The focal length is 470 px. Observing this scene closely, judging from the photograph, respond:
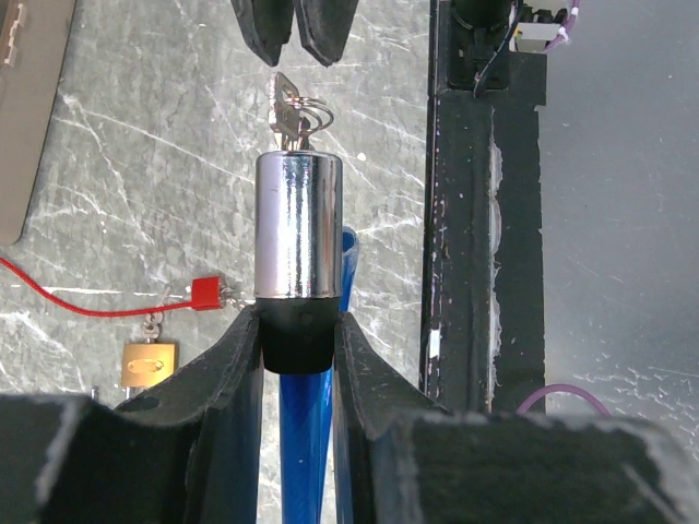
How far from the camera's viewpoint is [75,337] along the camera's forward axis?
502 mm

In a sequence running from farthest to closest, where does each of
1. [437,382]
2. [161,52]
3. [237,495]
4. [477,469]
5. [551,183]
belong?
[161,52], [551,183], [437,382], [237,495], [477,469]

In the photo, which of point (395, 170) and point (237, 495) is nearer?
point (237, 495)

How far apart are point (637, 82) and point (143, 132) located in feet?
1.90

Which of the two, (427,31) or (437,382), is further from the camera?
(427,31)

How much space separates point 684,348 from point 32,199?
0.74 m

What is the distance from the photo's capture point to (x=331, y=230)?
128 mm

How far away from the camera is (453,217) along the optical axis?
1.729ft

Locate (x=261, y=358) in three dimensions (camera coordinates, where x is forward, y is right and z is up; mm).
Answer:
(126, -24, -26)

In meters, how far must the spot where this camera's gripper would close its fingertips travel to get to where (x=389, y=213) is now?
0.39

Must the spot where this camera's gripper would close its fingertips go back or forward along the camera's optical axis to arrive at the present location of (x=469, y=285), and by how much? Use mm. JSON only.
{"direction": "forward", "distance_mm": 364}

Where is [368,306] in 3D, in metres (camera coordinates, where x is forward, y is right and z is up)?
(0.510, 0.020, -0.048)

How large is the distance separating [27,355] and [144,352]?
140 millimetres

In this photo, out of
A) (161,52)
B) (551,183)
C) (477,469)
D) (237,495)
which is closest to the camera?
(477,469)

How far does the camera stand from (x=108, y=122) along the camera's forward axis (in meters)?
0.55

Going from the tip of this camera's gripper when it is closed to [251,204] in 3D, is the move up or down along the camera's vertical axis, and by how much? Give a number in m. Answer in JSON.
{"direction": "up", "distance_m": 0.083}

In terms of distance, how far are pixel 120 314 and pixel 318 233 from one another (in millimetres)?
455

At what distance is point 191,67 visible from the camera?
56.4 cm

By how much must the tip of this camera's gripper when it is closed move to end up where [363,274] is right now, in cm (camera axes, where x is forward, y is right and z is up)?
(36.8, 2.8, 0.5)

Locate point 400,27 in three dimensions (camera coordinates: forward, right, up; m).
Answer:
(0.574, 0.061, 0.283)

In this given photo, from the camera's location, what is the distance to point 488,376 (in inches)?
19.41

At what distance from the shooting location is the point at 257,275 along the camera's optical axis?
129 mm

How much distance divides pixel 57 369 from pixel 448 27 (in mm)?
593

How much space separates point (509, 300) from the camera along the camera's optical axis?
50.8 cm

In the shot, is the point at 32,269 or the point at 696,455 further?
the point at 32,269

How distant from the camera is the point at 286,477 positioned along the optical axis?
144 mm

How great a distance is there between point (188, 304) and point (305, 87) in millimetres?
286
